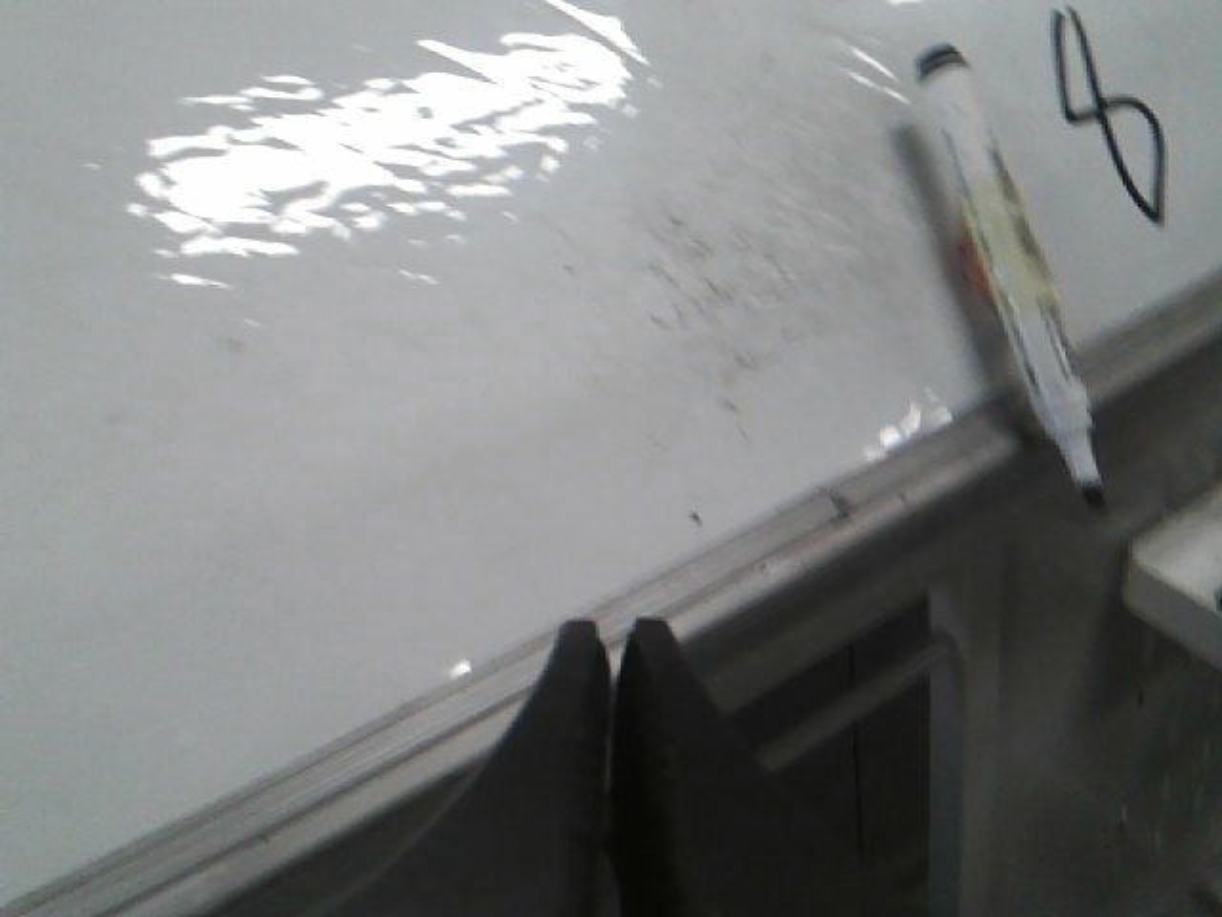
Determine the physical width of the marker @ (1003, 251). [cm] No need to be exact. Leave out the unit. 2
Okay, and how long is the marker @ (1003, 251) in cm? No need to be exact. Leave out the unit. 15
